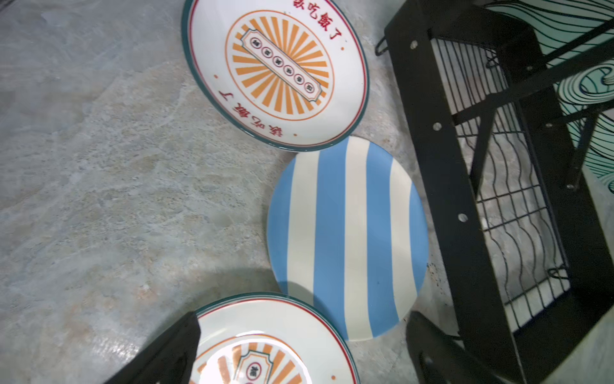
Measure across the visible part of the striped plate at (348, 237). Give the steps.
Real size ≈ 19.9 cm
Opposite edges: (279, 180), (420, 286)
Size in the image = √((420 − 279)² + (286 − 180)²) = 176 px
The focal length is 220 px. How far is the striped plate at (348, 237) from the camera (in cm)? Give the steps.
Distance from the camera = focal length × real size / size in the image = 220 × 19.9 / 176 = 24.9 cm
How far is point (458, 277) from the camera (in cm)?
23.5
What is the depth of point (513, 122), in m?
0.36
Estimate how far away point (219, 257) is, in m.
0.19
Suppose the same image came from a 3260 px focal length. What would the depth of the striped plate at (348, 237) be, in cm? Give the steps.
Distance from the camera = focal length × real size / size in the image = 3260 × 19.9 / 176 = 368.6 cm
